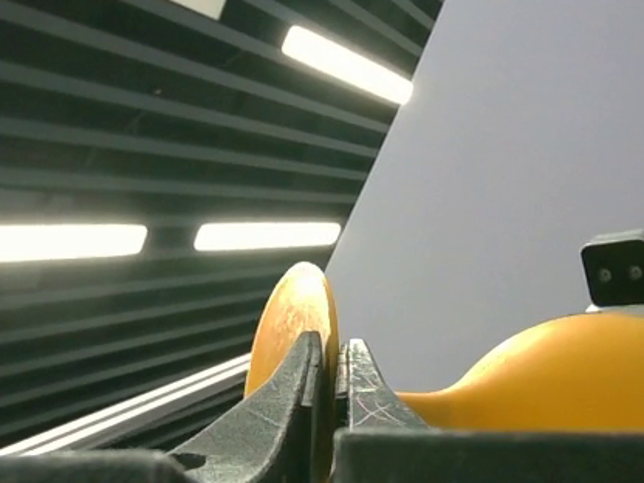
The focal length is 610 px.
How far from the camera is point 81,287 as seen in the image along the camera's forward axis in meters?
2.212

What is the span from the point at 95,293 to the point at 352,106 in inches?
57.56

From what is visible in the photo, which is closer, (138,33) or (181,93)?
(138,33)

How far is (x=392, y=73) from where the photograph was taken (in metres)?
2.947

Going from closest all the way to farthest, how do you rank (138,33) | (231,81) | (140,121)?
1. (138,33)
2. (140,121)
3. (231,81)

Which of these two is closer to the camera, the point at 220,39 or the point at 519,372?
the point at 519,372

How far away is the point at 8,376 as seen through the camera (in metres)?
2.159

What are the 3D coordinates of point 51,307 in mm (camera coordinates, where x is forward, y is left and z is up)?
(2181, 945, -233)

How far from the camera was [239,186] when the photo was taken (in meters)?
2.606

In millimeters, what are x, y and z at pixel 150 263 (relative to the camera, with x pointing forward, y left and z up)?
(2450, 673, -91)

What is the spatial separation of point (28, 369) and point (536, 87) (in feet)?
6.632

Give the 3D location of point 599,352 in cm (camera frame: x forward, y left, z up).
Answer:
(16.9, -8.0, -3.2)

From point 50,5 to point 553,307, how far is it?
1512mm

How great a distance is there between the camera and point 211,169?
2.443m

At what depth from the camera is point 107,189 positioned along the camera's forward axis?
2070 mm

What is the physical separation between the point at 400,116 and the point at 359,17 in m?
1.868

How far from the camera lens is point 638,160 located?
2.362 feet

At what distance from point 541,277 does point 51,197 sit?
5.346 feet

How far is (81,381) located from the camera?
2.406 metres

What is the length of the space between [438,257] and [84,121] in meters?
1.406

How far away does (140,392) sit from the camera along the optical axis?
108.18 inches

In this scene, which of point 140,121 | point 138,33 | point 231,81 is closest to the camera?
point 138,33
